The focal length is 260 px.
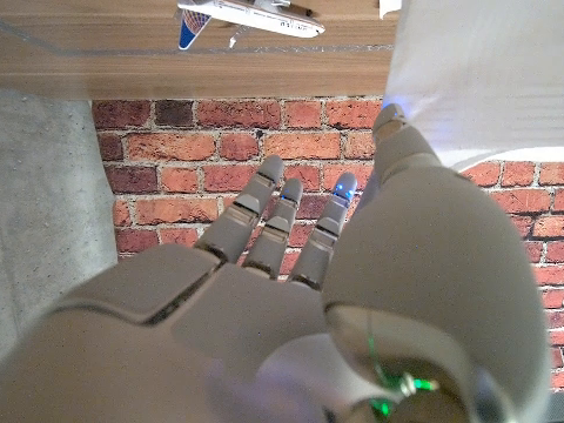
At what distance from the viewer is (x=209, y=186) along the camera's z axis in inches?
26.36

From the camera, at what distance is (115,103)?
2.158 ft

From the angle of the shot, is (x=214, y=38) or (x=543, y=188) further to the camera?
(x=543, y=188)

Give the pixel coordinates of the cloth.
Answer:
(529, 71)

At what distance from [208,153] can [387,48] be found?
0.445 metres

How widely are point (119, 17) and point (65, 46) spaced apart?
13.0 centimetres

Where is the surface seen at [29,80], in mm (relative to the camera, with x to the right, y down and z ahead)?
(-417, -203, 522)

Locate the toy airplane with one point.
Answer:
(249, 14)

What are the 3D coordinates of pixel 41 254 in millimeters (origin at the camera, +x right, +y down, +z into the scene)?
(-490, 85, 628)

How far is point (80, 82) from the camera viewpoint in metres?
0.532

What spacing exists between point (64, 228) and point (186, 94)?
0.401 metres

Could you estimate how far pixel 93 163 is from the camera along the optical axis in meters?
0.695

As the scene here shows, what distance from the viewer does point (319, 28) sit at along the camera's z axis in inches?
10.80

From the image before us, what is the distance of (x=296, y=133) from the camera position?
63.4cm

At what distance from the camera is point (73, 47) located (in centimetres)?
38.5

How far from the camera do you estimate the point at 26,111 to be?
2.012 ft

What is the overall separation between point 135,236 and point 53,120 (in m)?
0.283

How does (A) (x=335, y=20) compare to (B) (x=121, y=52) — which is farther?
(B) (x=121, y=52)

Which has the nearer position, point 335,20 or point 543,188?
point 335,20
